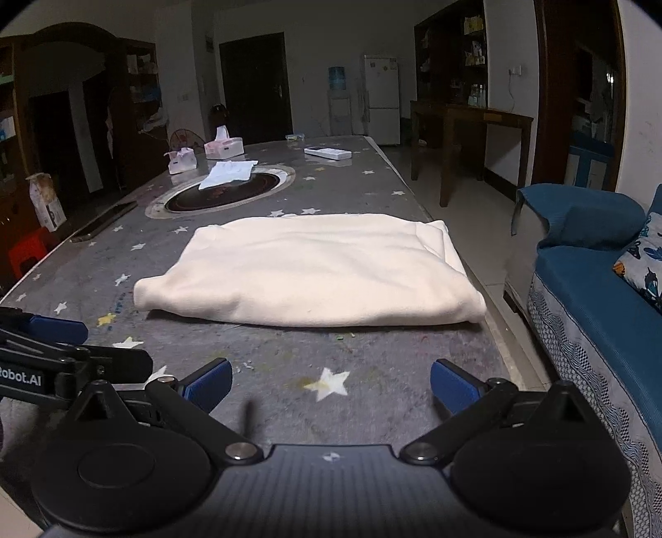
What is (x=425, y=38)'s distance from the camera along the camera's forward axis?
3.238 m

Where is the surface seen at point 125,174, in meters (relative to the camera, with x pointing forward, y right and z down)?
(3.042, -2.581, -1.406)

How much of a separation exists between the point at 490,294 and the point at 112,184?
4843 millimetres

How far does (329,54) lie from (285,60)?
0.695 m

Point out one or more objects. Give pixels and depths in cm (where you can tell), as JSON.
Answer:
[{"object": "grey star-patterned table cover", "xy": [269, 351], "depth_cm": 20.4}, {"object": "blue sofa", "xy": [600, 298]}, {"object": "cream garment", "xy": [314, 273], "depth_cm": 23.3}]

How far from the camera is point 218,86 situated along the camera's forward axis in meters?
3.890

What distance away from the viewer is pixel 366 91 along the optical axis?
12.519 feet

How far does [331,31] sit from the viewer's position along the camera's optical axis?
351.0 cm

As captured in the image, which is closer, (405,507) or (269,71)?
(405,507)

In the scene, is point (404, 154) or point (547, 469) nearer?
point (547, 469)

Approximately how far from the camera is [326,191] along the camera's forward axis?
0.478 metres

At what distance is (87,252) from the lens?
15.23 inches

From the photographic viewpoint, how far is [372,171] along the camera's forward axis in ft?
1.875

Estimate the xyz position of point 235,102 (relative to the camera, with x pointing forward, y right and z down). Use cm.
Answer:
(409.3, -152.1, -292.8)

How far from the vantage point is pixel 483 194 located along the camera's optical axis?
8.037 feet

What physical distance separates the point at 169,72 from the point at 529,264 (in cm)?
461.4

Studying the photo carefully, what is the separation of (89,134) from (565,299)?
5488 mm

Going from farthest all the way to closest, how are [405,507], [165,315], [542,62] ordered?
[542,62] > [165,315] > [405,507]
